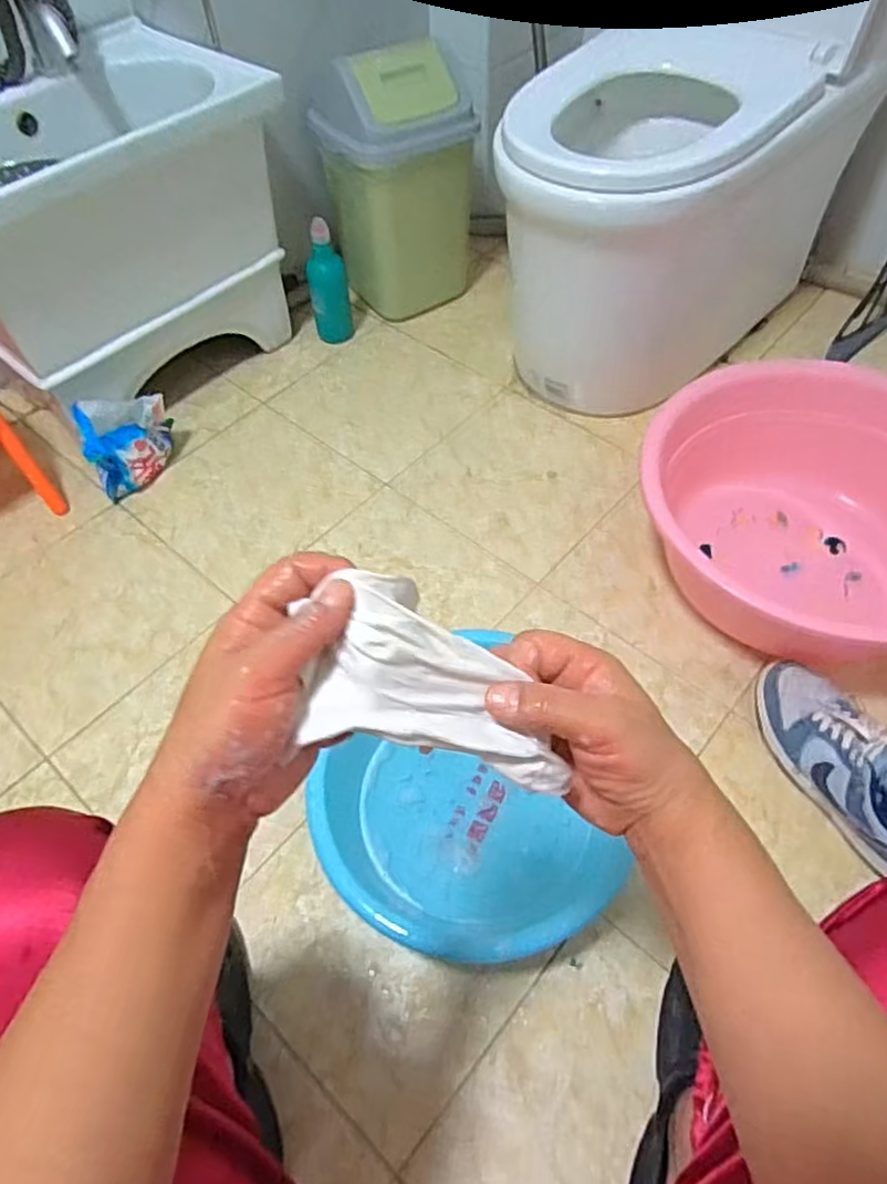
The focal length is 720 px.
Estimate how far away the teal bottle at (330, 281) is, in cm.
132.0
